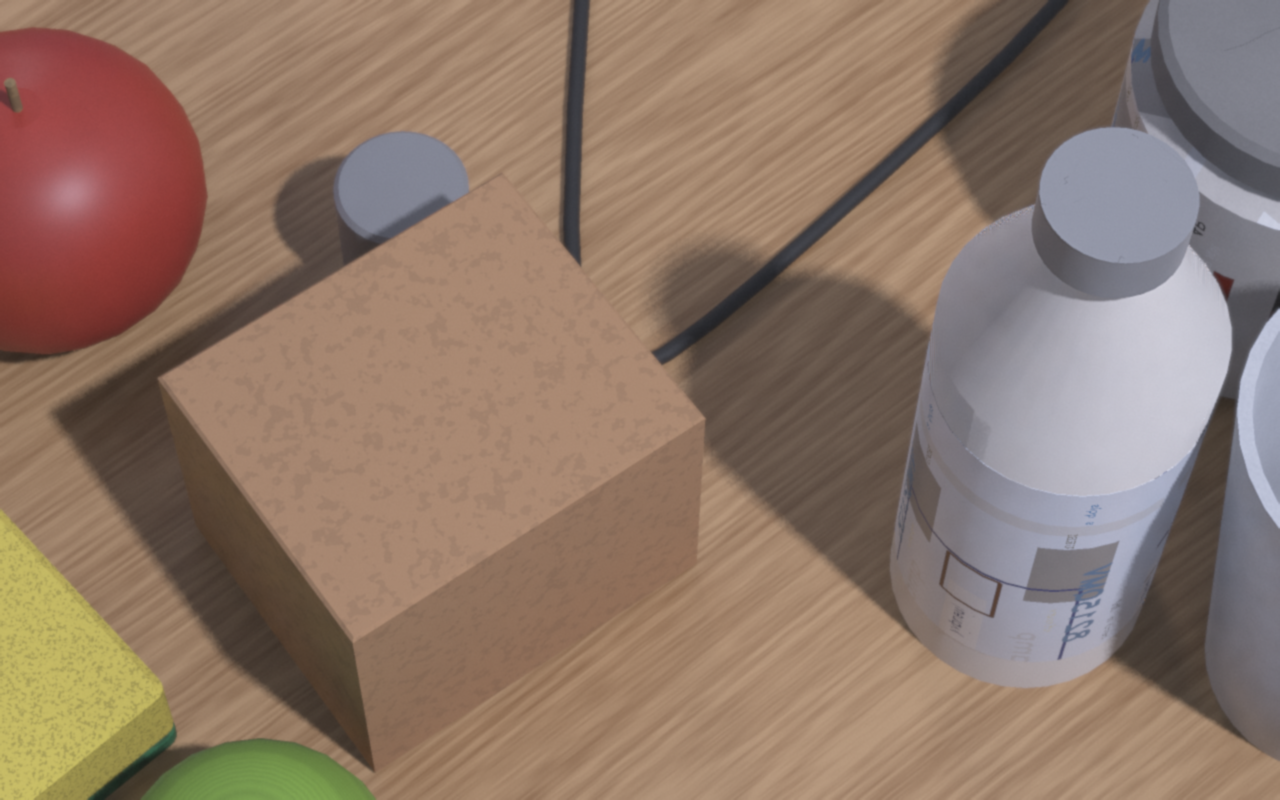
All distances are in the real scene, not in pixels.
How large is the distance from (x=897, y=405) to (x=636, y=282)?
0.071 metres

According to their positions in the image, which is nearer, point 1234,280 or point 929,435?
point 929,435

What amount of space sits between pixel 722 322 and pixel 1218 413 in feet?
0.398

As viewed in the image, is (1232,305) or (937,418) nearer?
(937,418)

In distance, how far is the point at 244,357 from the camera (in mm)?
677

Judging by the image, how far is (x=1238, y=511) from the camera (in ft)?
2.106

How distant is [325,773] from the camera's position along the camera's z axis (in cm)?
66.0

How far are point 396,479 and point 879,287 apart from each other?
16.1 centimetres

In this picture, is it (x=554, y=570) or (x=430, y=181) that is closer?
(x=554, y=570)

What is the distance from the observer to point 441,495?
26.06 inches

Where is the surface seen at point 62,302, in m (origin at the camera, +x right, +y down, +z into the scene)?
(-0.131, -0.022, 0.716)

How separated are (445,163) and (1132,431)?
19.8 cm

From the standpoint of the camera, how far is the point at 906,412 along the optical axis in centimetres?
75.6

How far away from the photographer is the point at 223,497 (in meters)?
0.685

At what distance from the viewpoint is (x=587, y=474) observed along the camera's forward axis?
66.5 cm

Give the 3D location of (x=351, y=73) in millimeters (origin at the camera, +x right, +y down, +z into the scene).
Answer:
(-73, -83, 801)

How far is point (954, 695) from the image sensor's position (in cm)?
72.2
